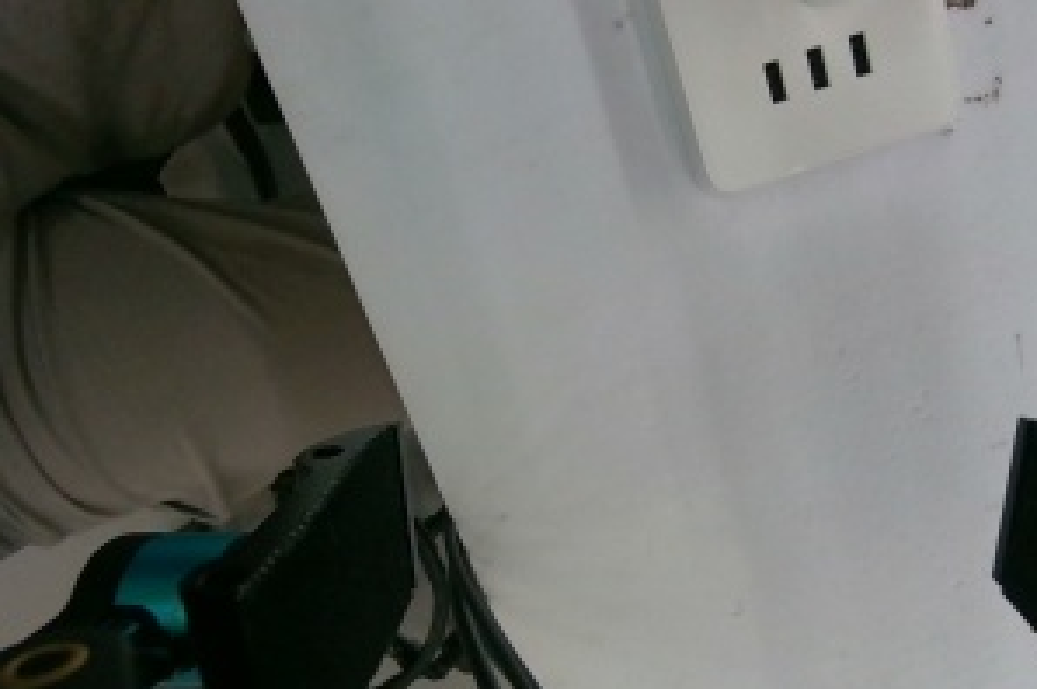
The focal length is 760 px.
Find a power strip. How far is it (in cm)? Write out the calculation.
Location: (812, 78)
Endpoints: (683, 95), (955, 95)
Size in the image = 955 - 683 = 272 px
Actual size ≈ 8.7 cm
Distance from the camera = focal length * actual size / size in the image = 760 * 8.7 / 272 = 24.3 cm
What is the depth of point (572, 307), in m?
0.286
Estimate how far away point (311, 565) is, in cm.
7.5
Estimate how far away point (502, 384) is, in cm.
29.3
